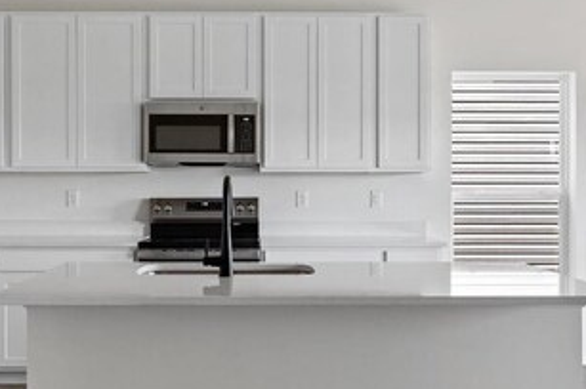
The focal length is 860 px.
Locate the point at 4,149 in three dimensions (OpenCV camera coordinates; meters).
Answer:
(-1.76, -0.27, 5.14)

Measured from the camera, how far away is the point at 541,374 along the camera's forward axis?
9.55 ft

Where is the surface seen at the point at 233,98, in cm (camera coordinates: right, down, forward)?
(-36, -59, 519)

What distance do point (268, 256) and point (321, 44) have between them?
1.32 meters

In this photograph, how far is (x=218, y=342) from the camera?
287 cm

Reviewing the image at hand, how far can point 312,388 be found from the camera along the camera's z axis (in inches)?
114

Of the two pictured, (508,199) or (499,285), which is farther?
(508,199)

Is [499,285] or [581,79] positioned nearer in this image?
[499,285]

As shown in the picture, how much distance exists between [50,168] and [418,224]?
7.65ft

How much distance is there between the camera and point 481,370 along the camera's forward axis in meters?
2.91

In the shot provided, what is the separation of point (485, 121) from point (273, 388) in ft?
10.6

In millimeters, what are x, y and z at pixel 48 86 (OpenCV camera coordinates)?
(-1484, -655, 5130)

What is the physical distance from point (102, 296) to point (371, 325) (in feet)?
2.98

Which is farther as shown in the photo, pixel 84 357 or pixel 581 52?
pixel 581 52

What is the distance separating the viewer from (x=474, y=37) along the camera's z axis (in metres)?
5.53

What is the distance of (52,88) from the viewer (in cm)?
514

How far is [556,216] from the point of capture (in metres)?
5.65

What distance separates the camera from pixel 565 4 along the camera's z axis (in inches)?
219

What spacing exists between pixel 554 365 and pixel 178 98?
2980 millimetres

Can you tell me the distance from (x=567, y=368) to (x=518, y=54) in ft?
10.1

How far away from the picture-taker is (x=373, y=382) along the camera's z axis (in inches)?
114
